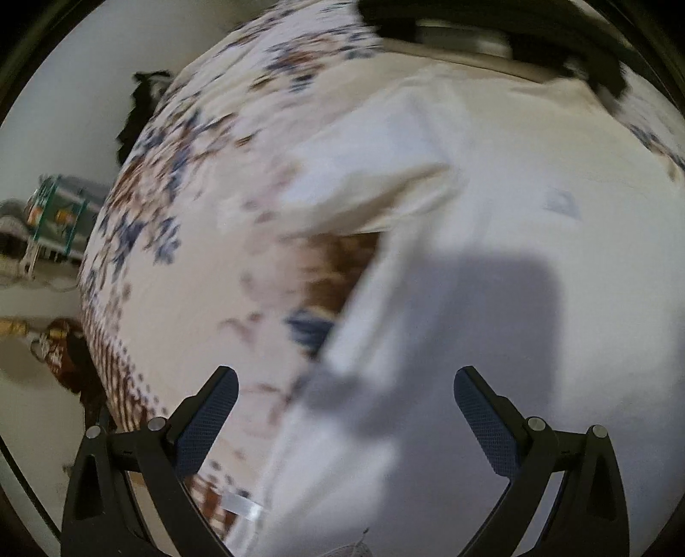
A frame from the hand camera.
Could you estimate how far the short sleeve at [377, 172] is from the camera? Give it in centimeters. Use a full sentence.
The short sleeve at [377, 172] appears at a camera distance of 18 cm.
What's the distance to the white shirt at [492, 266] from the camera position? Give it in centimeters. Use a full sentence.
Relative to the camera, the white shirt at [492, 266] sits at a depth of 15 cm.
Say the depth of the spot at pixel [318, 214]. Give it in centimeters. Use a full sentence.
From the viewpoint of this photo, the spot at pixel [318, 214] is 19 cm away.
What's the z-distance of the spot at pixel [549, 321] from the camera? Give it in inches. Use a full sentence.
The spot at pixel [549, 321] is at a depth of 5 in.
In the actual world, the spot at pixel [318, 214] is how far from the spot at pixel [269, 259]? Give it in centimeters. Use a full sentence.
The real-world distance between the spot at pixel [318, 214] and the spot at pixel [269, 259] is approximately 5 cm.
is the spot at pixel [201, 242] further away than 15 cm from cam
yes
